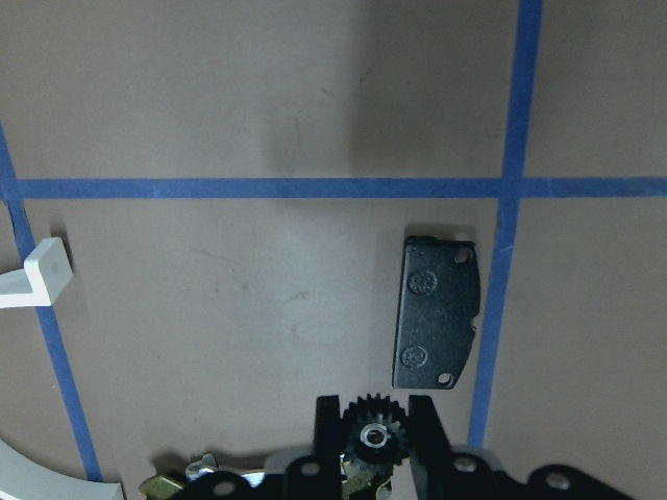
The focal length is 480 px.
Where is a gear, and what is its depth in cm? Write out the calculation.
Pixel: (373, 421)
Opposite edges: (346, 435), (406, 433)
Size in the image = √((406 - 346)² + (435 - 433)²) = 60 px
True size ≈ 1.6 cm
Depth = focal length × true size / size in the image = 480 × 1.6 / 60 = 12.8 cm
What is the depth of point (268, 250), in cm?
24.5
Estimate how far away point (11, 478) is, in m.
0.293
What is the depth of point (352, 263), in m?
0.248
